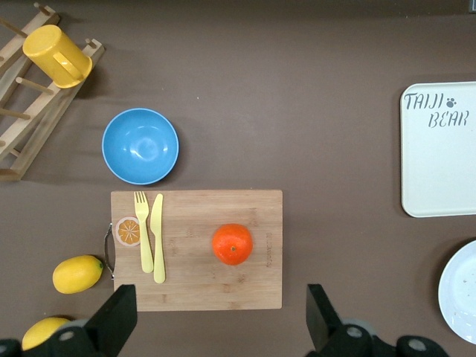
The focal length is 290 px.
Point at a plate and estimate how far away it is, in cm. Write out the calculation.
Pixel: (457, 289)
Opposite edges: (457, 252), (457, 334)
Span in the image = 334 − 252 = 82 px
Actual span ≈ 16.6 cm
Distance = focal length × actual span / span in the image = 290 × 16.6 / 82 = 58.7 cm
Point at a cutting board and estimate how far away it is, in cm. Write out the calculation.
Pixel: (201, 282)
Opposite edges: (115, 251), (282, 249)
Span in the image = √((282 − 115)² + (251 − 249)²) = 167 px
Actual span ≈ 32.5 cm
Distance = focal length × actual span / span in the image = 290 × 32.5 / 167 = 56.4 cm
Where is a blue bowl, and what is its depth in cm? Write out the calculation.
Pixel: (139, 139)
Opposite edges: (102, 146), (178, 146)
Span in the image = 178 − 102 = 76 px
Actual span ≈ 13.4 cm
Distance = focal length × actual span / span in the image = 290 × 13.4 / 76 = 51.1 cm
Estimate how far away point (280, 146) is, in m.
0.57
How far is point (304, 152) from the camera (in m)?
0.58
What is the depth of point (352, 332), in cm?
10.3
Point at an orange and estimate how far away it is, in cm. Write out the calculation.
Pixel: (232, 242)
Opposite edges: (232, 223), (232, 265)
Span in the image = 265 − 223 = 42 px
Actual span ≈ 7.4 cm
Distance = focal length × actual span / span in the image = 290 × 7.4 / 42 = 51.1 cm
